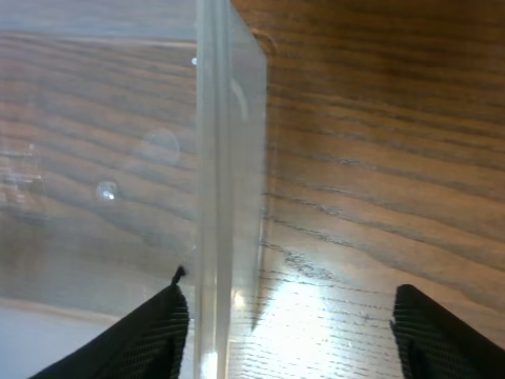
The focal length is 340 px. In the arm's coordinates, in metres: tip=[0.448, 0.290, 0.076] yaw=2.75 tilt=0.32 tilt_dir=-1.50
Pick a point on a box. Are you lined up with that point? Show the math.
Box: at (109, 87)
Going straight down, the gripper lands at: (312, 232)
Error right in the picture: about -0.107 m
Error up in the picture: about 0.074 m
Picture right, in the arm's axes = (cos(yaw), sin(yaw)) = (cos(2.75), sin(2.75)) = (-0.924, 0.382)
Picture up, in the arm's axes = (-sin(yaw), cos(yaw)) = (-0.382, -0.924)
Move = error right * picture right + error up * picture up = -0.107 * (-0.924, 0.382) + 0.074 * (-0.382, -0.924) = (0.071, -0.109) m
New position = tip + move = (0.448, 0.290) + (0.071, -0.109) = (0.519, 0.181) m
Distance to move = sqrt(0.071^2 + (-0.109)^2) = 0.130 m
Lined up (within 0.02 m)? 0.130 >= 0.02, so no
